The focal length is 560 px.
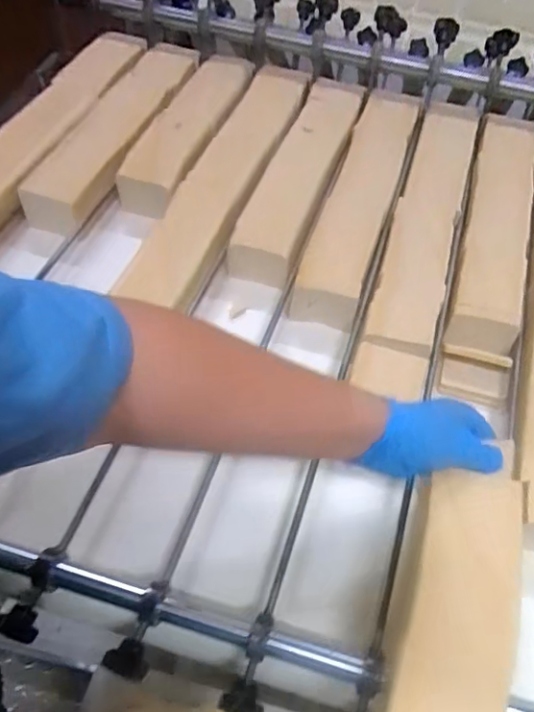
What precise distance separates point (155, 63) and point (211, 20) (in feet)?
0.37

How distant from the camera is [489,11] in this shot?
1.37 meters

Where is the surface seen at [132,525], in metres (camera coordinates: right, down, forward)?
(-0.134, 0.174, 0.536)

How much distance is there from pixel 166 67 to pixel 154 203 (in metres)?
0.29

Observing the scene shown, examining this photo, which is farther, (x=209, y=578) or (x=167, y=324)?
(x=209, y=578)

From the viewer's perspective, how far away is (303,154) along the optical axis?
84.7 centimetres

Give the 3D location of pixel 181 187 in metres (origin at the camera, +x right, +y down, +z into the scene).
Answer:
(-0.111, -0.202, 0.796)

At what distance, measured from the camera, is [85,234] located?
80.2 cm

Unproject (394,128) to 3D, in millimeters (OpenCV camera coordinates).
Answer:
(186, -309, 896)

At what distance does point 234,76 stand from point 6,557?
0.79 m

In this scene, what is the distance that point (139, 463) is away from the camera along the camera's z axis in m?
0.58

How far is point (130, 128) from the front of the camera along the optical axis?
2.849ft

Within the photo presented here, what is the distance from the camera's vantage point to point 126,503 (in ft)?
1.81

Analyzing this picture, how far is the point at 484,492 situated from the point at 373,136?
1.992 feet

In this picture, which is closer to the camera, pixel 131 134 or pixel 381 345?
pixel 381 345

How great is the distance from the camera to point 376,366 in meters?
0.62

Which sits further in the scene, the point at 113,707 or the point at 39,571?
the point at 113,707

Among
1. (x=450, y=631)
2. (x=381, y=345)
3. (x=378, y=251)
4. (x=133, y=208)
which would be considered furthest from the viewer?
(x=133, y=208)

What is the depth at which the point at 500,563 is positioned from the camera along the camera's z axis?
40.7 centimetres

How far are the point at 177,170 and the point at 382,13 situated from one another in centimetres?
39.6

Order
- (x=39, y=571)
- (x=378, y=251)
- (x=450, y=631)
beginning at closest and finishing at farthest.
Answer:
(x=450, y=631) → (x=39, y=571) → (x=378, y=251)

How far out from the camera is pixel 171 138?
0.87 metres

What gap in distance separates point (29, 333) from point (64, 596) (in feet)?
0.96
